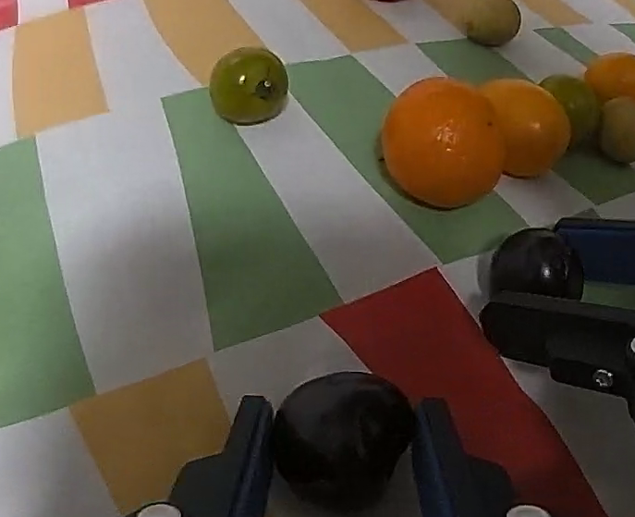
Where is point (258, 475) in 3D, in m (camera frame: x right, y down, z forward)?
(-0.011, 0.039, 0.098)

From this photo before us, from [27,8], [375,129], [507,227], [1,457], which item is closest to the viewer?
[1,457]

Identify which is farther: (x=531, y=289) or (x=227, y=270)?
(x=227, y=270)

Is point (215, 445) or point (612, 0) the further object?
point (612, 0)

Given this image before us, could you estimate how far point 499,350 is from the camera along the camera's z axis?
13.9 centimetres

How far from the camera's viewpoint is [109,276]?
0.156 m

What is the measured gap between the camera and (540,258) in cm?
13.9

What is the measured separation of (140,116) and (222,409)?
0.405 ft

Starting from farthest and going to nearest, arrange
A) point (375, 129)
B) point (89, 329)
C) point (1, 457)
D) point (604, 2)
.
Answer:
point (604, 2), point (375, 129), point (89, 329), point (1, 457)

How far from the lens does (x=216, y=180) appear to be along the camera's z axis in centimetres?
18.3

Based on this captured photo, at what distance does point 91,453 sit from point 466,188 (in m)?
0.126

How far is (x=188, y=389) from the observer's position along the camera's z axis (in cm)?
13.5

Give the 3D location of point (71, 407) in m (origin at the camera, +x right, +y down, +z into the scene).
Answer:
(-0.062, 0.037, 0.129)

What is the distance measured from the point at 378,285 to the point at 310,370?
33 mm

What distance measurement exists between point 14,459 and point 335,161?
13.6 cm

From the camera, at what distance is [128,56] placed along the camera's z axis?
232 mm

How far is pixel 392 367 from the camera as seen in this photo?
143mm

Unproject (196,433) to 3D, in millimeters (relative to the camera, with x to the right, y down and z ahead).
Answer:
(-29, 41, 128)

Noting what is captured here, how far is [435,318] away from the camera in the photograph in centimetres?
15.3

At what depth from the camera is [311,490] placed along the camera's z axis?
11.0 cm

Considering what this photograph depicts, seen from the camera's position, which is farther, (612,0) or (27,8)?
(612,0)

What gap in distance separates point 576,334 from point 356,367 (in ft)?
0.182

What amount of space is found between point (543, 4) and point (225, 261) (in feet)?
0.865
